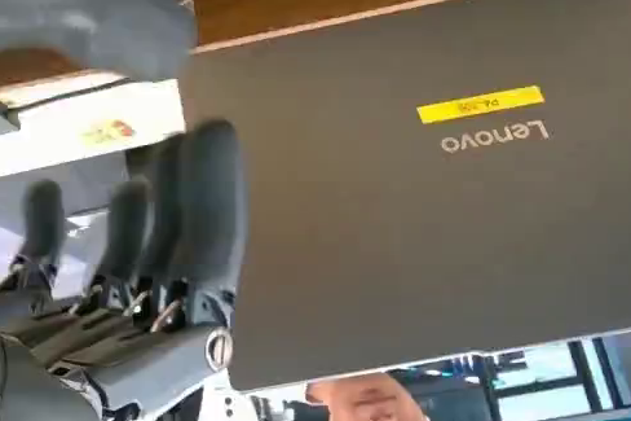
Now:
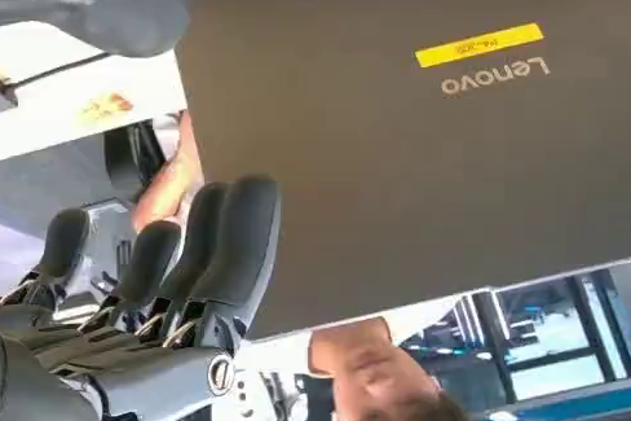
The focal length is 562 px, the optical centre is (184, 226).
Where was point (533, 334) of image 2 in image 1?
[522, 360]
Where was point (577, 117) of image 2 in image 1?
[574, 183]
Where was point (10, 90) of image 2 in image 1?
[14, 113]
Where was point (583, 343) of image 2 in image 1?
[572, 373]
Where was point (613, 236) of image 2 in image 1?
[604, 307]
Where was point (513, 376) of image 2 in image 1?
[501, 401]
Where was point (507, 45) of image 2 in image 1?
[508, 107]
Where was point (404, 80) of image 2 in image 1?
[404, 135]
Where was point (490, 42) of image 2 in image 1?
[491, 102]
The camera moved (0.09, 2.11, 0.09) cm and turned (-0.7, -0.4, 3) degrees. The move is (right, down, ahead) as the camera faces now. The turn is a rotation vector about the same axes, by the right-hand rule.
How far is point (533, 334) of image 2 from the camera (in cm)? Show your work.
Same point in image 1: (522, 360)
Lens distortion: small
Corrected for the turn = (522, 360) rotated by (0.7, 0.4, -3) degrees = (533, 335)
Shift in y = 335 - 334 = 1 px, too small to triangulate
Depth ≈ 481.6 cm
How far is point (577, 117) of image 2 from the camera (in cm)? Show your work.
Same point in image 1: (574, 183)
Lens distortion: small
Corrected for the turn = (574, 183) rotated by (0.7, 0.4, -3) degrees = (577, 155)
Shift in y = 155 - 117 = 38 px
Pixels from centre = 155 - 226 = -71 px
Depth = (focal length * move down - pixels from centre * move ahead) / shift = (562 * 2.11 - (-71) * 0.09) / 38 = (1185.82 - (-6.39)) / 38 = 1192.21 / 38 = 31.4 cm
